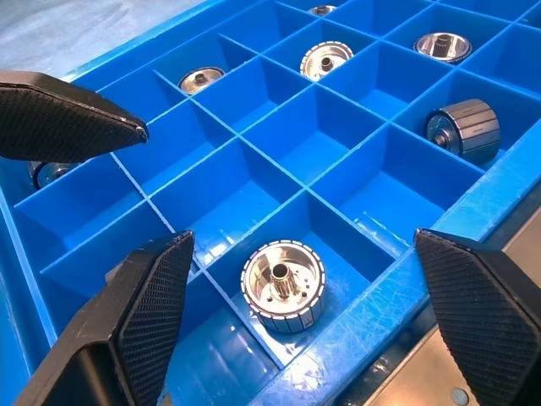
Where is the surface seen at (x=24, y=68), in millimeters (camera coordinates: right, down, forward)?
(-276, -153, 377)

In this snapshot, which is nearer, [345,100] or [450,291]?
[450,291]

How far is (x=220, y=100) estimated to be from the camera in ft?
0.710

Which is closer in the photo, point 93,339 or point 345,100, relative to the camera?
point 93,339

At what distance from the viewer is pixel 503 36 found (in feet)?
0.605

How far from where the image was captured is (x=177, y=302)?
0.089 m

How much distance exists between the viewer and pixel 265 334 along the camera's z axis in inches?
5.90

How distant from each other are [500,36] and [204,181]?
18.1cm

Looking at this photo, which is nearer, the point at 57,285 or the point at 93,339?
the point at 93,339

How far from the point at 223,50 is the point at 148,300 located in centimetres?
22.5

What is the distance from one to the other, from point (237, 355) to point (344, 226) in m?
0.074

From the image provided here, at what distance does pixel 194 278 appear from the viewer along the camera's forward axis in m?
0.134

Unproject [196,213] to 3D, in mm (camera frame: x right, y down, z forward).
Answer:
(-39, 6, 187)

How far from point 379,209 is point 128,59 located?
0.184 m

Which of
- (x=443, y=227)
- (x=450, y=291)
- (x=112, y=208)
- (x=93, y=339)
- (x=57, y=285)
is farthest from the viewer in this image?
(x=112, y=208)

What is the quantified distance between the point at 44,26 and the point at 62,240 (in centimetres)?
39.5

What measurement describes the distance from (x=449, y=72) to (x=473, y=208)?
3.85 inches

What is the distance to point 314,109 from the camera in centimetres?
20.1

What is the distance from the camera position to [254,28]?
0.257m

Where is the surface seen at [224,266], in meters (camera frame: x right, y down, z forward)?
(-0.018, 0.028, 0.144)

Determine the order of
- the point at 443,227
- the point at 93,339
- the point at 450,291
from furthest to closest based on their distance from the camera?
the point at 443,227 > the point at 450,291 > the point at 93,339

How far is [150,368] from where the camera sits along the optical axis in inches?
2.77

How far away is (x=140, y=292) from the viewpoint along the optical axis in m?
0.068
